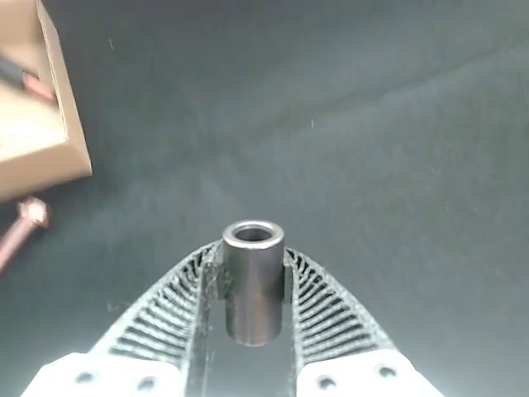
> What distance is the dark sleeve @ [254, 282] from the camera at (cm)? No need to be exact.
11 centimetres
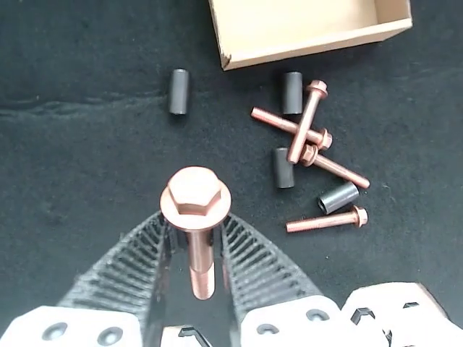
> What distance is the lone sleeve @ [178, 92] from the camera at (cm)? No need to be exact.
27 centimetres
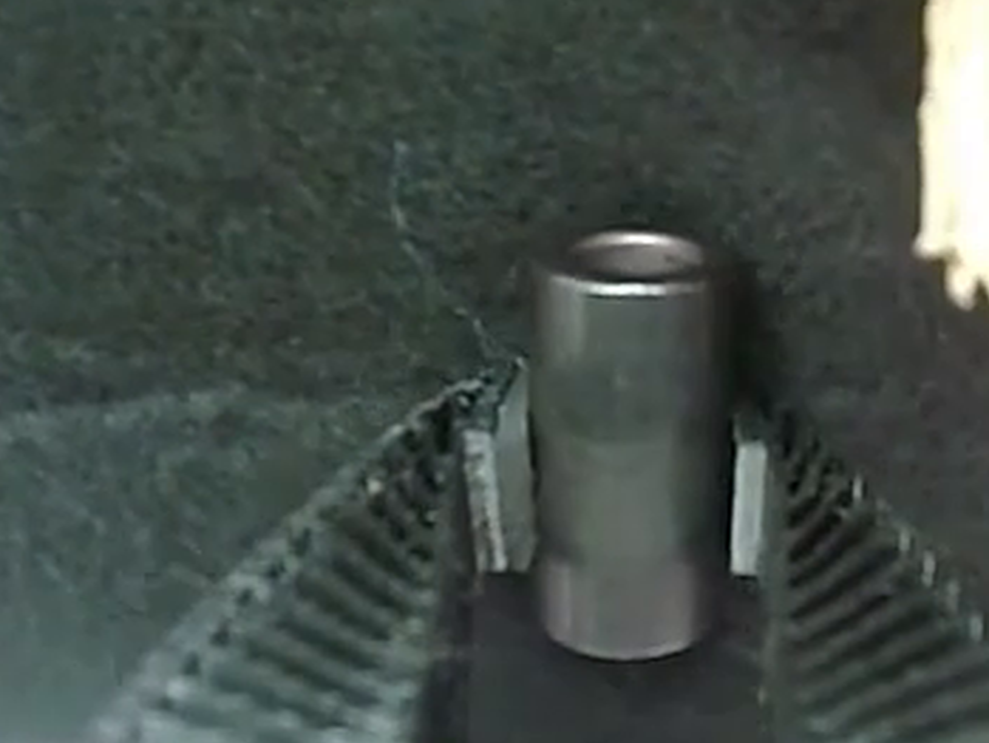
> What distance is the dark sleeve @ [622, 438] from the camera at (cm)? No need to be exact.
12 centimetres
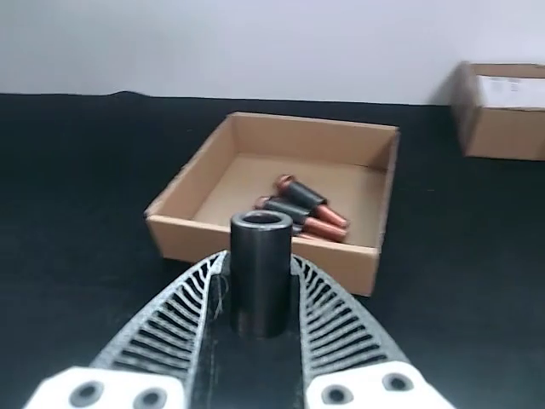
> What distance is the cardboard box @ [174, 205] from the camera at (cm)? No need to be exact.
31 centimetres
